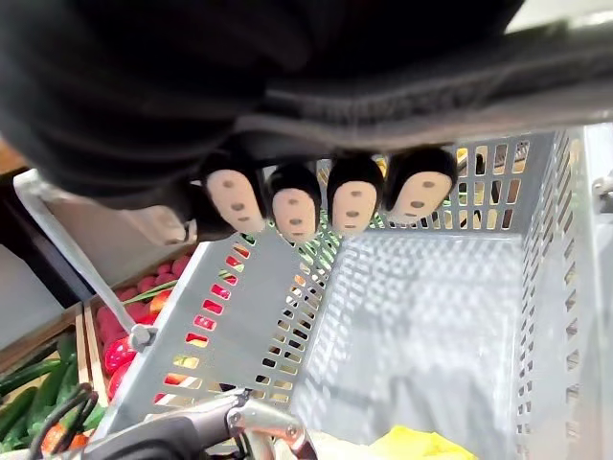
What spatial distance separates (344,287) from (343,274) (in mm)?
19

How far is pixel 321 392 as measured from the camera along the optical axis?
307 millimetres

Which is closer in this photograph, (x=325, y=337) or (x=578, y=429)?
(x=578, y=429)

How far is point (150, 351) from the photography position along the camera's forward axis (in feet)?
0.66

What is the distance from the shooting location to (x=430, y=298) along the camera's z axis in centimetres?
31.8

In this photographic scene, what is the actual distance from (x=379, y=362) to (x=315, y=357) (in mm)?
71

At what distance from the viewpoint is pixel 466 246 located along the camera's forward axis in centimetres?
32.6

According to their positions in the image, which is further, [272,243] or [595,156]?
[272,243]

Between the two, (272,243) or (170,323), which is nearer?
(170,323)

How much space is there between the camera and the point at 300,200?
0.08 meters

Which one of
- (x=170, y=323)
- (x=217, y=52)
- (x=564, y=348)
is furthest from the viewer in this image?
(x=170, y=323)

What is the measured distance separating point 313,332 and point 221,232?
275mm

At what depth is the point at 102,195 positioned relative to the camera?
68mm

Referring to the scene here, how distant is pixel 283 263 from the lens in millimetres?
317

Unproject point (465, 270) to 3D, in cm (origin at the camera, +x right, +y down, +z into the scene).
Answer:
(18.1, 3.2, 31.5)

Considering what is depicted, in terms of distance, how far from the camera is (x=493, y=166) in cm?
25.7

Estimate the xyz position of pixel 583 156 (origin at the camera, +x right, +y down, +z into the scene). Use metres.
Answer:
(0.127, -0.038, 0.127)

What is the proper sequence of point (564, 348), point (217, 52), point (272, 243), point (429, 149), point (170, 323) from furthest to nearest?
1. point (272, 243)
2. point (170, 323)
3. point (564, 348)
4. point (429, 149)
5. point (217, 52)

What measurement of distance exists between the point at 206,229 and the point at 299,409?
29.1 cm

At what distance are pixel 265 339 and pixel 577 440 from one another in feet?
0.78

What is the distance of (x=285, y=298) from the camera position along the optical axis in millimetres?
317

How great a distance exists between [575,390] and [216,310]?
0.23 metres

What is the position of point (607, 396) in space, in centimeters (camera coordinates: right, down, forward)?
(8.9, 4.5, 8.0)
